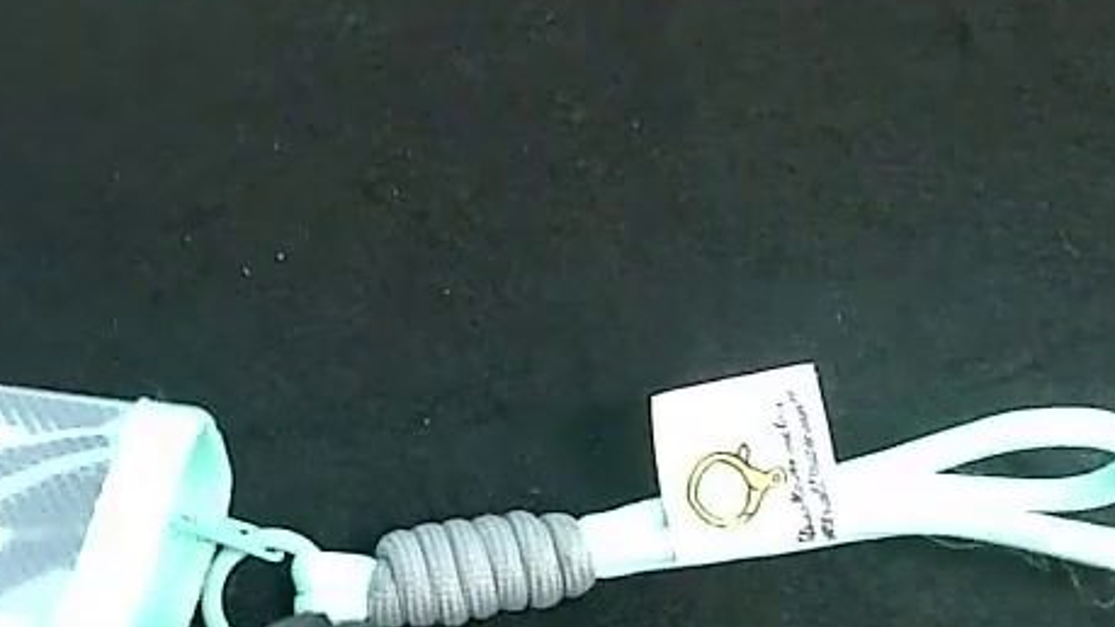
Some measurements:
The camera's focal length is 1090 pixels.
<question>width check, the small white tag at (744, 448) vs 1 cm: is it wider
True or false?</question>
<answer>true</answer>
